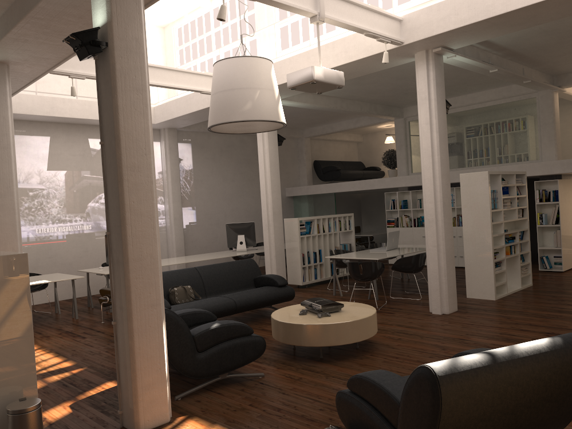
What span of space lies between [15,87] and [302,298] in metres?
7.71

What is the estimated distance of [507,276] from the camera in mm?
11778

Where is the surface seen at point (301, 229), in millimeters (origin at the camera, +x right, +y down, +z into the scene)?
(416, 401, 13668)

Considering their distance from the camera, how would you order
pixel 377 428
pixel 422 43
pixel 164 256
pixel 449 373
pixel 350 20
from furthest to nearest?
pixel 164 256
pixel 422 43
pixel 350 20
pixel 377 428
pixel 449 373

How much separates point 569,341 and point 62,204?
13.6m

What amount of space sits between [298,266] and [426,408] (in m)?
10.3

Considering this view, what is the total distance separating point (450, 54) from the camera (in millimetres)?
9681

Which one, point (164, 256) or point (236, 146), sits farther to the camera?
point (236, 146)

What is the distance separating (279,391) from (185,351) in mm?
1225

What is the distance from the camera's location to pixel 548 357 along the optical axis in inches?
141

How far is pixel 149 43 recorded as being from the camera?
16.4 m

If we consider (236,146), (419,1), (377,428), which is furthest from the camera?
(236,146)

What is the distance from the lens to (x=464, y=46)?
9441 mm

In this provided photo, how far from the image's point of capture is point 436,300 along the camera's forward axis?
9.65 meters

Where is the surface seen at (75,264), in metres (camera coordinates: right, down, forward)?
(-6.04, 1.44, 14.57)

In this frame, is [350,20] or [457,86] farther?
[457,86]

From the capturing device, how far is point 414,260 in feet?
36.8

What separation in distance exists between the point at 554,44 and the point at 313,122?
957 centimetres

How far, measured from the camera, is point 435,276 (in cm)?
965

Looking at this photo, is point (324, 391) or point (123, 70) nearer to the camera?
point (123, 70)

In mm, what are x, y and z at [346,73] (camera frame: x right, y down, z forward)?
(1291, -3025, 10906)

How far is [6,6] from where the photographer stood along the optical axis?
7.27m

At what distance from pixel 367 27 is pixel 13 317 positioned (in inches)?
264
